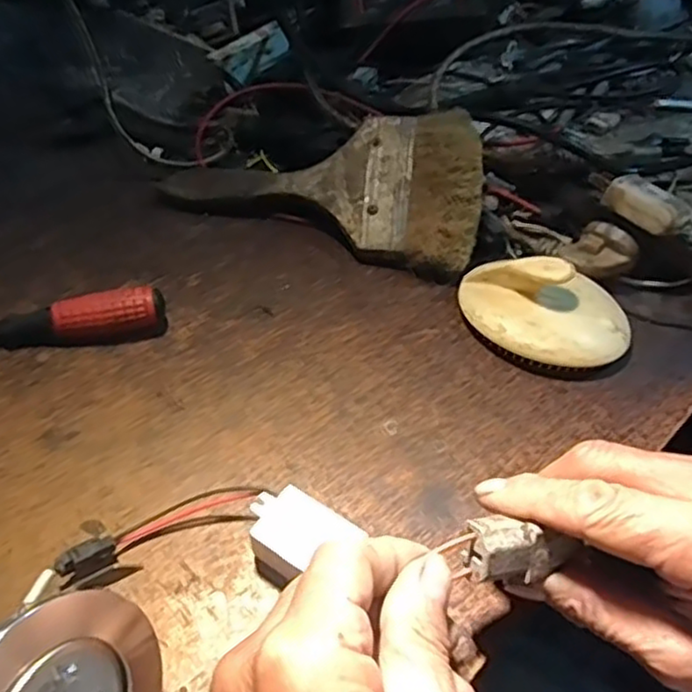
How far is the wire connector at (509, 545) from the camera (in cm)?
25.8
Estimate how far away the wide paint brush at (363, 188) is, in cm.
44.0
